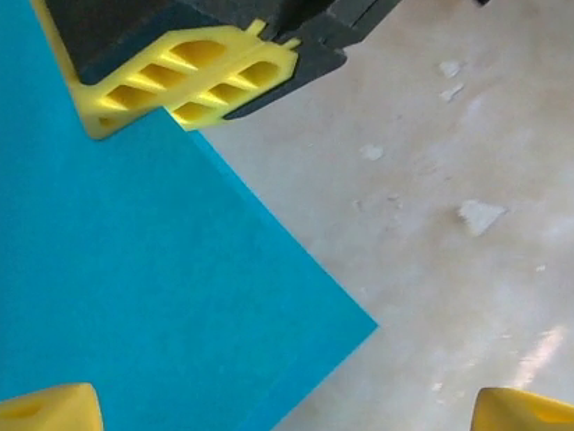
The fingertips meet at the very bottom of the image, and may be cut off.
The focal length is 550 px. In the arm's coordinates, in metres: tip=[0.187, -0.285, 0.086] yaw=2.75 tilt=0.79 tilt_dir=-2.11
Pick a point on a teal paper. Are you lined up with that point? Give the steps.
Teal paper: at (116, 264)
Spot straight below the gripper: (251, 407)
Gap right in the image ≈ -0.039 m
Gap up in the image ≈ 0.036 m
Image right, in the arm's axes = (cos(yaw), sin(yaw)) = (cos(2.75), sin(2.75)) = (-0.924, 0.382)
Image up, in the arm's axes = (-sin(yaw), cos(yaw)) = (-0.382, -0.924)
Move = gap right × image right + gap up × image up = -0.039 × (-0.924, 0.382) + 0.036 × (-0.382, -0.924) = (0.022, -0.048) m
Goal = tip + move = (0.187, -0.285) + (0.022, -0.048) = (0.209, -0.333) m
Length of the move = √(0.022² + (-0.048)²) = 0.053 m
Lined up (within 0.02 m)? 0.053 ≥ 0.02, so no
